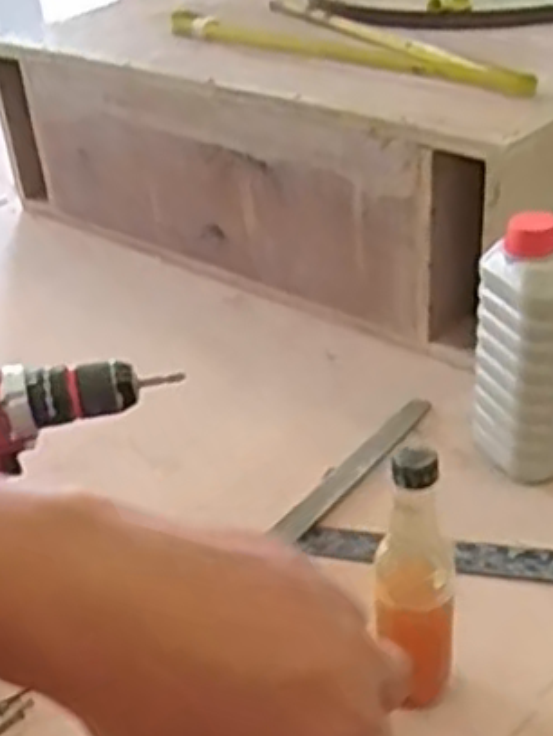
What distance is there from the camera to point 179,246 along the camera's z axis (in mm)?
1389

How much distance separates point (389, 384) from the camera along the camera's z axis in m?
1.13

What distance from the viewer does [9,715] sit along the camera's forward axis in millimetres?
757

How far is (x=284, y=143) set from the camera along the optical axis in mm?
1199

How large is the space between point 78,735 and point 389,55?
883mm

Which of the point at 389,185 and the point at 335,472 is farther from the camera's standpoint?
the point at 389,185

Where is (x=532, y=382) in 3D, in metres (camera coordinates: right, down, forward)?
(0.218, 0.014, 0.902)

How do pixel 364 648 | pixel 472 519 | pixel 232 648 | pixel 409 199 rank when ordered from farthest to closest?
1. pixel 409 199
2. pixel 472 519
3. pixel 364 648
4. pixel 232 648

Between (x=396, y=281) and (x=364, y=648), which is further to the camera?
(x=396, y=281)

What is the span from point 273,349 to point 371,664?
89.3 centimetres

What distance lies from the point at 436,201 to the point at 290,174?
0.670ft

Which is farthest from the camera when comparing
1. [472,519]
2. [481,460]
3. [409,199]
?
[409,199]

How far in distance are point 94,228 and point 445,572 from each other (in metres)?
0.95

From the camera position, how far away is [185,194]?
4.382ft

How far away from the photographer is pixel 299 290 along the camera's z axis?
1.27 m

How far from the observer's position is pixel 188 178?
4.312 ft

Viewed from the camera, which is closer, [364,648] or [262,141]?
[364,648]

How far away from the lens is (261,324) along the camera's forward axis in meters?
1.26

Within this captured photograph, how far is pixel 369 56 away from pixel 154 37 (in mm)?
344

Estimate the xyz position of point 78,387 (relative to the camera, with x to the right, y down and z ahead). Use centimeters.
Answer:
(-14.9, 1.5, 78.0)

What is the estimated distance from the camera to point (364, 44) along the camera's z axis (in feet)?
4.32

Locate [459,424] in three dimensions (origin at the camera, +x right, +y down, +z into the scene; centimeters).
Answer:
(18.4, 5.8, 105.2)

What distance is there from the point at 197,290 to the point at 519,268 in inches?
21.33
